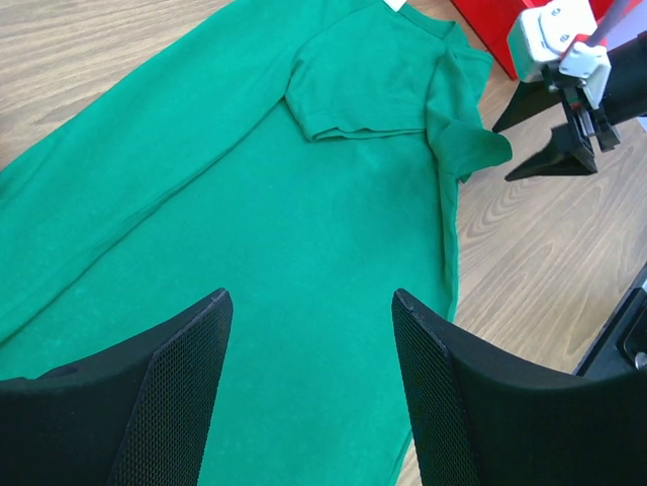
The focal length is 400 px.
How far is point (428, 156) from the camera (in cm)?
43.1
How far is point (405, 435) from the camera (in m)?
0.331
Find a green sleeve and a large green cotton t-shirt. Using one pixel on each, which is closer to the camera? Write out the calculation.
Green sleeve: pixel (84, 186), depth ≈ 29.4 cm
Large green cotton t-shirt: pixel (277, 162), depth ≈ 36.2 cm
Depths: 29.4 < 36.2
Answer: green sleeve
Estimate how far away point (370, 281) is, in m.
0.362
